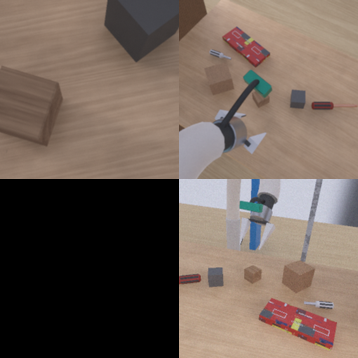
I want the one farther from the camera, point [53, 24] or the block seen at [146, 9].
1: point [53, 24] 2: the block seen at [146, 9]
1

Please tell me the depth of point [76, 104] as seen from the camera.
1: 57 mm 2: 209 mm 3: 109 mm
2

Depth reading at point [10, 160]?
1: 102 mm 2: 193 mm
2

